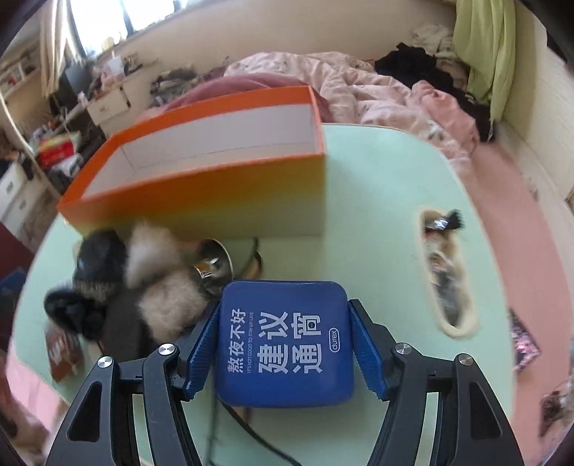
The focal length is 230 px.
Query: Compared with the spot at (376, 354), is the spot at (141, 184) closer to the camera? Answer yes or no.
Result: no
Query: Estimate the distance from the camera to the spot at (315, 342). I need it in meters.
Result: Roughly 0.087 m.
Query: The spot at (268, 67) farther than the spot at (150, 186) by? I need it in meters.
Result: I'd say 0.457 m.
